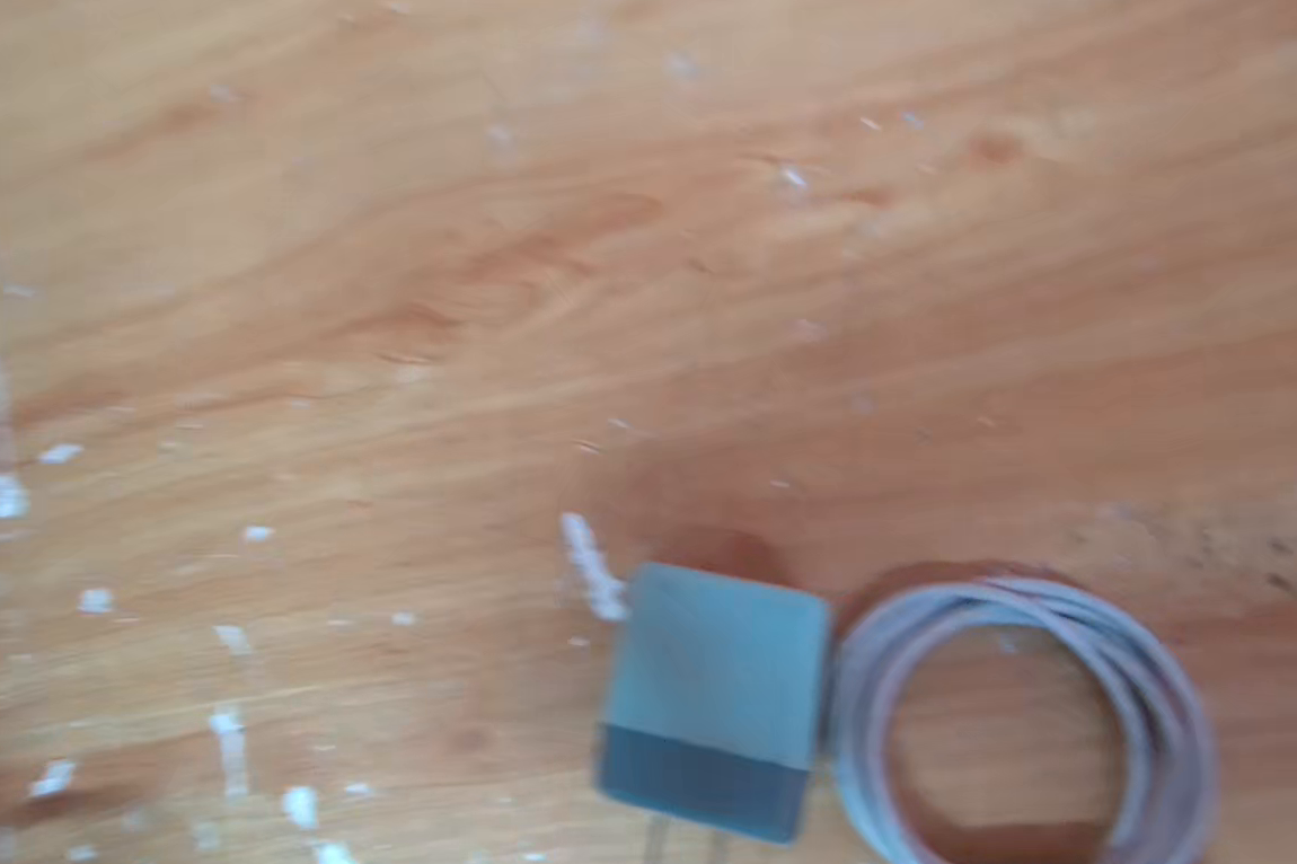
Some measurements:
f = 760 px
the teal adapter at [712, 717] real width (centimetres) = 4.2
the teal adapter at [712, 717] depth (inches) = 5.9
